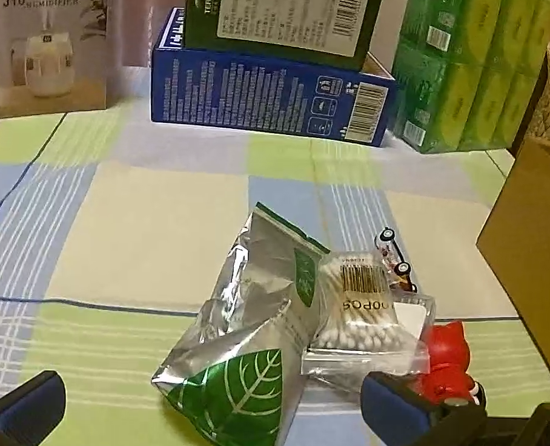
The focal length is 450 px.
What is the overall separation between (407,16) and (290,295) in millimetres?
441

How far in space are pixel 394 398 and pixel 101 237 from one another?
0.287m

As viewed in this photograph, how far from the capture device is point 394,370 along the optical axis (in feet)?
0.818

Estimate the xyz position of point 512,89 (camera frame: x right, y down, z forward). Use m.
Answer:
(0.360, -0.204, 0.594)

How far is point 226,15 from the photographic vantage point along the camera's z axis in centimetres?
43.7

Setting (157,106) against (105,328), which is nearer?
(105,328)

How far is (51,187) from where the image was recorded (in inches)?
14.80

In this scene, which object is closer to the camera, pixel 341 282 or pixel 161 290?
pixel 341 282

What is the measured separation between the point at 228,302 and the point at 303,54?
31.2cm

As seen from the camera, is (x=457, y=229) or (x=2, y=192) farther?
(x=457, y=229)

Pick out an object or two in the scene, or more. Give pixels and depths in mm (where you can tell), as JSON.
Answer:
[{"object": "red figurine", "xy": [446, 356], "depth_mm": 265}, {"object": "white humidifier box", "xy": [49, 40], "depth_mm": 423}, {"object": "small toy car", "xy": [394, 258]}]

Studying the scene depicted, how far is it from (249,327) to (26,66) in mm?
397

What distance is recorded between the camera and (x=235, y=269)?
31.0cm

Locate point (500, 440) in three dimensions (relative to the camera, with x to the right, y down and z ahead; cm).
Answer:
(4.9, 4.4, 7.9)

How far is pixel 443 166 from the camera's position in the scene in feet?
1.853

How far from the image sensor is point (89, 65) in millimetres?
463

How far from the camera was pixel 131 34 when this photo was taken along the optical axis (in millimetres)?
1360

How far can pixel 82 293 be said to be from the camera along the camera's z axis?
293 mm
